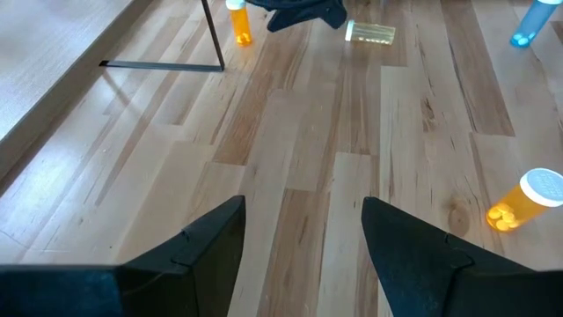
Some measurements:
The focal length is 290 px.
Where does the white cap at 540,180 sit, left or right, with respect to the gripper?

Right

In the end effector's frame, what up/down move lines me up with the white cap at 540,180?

2.3 centimetres down

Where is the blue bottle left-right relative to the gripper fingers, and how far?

28.5 centimetres to the right

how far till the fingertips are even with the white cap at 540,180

Approx. 7.9 centimetres

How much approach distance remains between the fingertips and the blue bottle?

Approx. 27.8 centimetres

